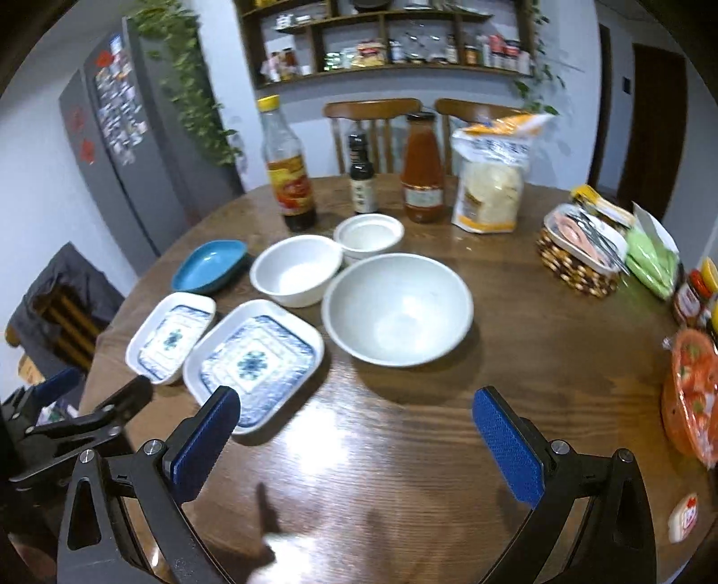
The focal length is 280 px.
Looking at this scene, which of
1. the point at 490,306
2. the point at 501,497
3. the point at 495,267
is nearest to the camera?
the point at 501,497

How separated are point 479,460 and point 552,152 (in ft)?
5.103

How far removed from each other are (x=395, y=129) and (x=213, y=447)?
1421mm

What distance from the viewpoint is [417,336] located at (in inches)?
11.50

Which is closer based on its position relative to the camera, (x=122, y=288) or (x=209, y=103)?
(x=209, y=103)

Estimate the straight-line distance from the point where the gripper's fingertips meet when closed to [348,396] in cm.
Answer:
14.4

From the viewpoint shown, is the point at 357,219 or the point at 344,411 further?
the point at 357,219

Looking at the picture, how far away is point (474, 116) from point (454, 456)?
1.224m

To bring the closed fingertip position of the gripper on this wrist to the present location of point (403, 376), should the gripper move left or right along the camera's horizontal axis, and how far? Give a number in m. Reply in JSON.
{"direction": "right", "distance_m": 0.046}

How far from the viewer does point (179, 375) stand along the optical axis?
0.290 m

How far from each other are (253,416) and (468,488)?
0.216 meters

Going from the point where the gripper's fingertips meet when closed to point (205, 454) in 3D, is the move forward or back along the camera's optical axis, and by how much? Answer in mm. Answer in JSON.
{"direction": "back", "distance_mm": 55}

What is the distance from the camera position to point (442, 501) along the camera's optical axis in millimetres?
183

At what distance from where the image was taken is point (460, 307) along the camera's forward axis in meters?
0.257

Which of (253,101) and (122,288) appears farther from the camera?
(122,288)

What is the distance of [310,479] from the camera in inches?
8.25

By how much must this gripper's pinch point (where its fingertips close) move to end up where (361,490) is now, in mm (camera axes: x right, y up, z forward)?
(3, -120, 70)

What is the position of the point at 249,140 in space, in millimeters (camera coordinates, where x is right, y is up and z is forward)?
(-561, 872, 1183)

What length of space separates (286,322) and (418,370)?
163 mm

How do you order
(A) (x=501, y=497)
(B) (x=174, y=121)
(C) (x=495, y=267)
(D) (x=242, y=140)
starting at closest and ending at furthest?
(A) (x=501, y=497) → (C) (x=495, y=267) → (B) (x=174, y=121) → (D) (x=242, y=140)

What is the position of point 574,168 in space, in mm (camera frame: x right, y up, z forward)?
(1206, 767, 1030)

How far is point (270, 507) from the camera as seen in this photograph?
0.629ft

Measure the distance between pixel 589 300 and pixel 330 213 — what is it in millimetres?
476

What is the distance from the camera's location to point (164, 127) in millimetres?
802

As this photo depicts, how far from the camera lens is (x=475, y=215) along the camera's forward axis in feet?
1.278

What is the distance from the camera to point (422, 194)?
0.404 m

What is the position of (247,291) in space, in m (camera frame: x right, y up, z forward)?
(-0.161, 0.023, 0.388)
